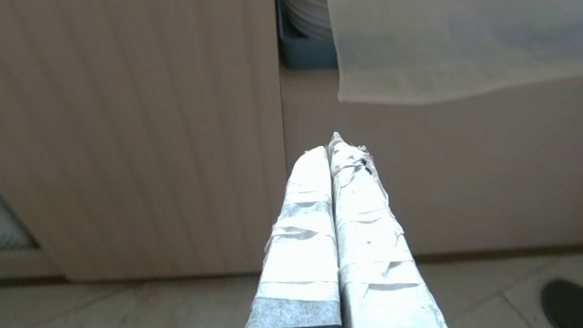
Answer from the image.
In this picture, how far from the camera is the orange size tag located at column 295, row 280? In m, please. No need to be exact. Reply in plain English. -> I can't find the orange size tag in this picture.
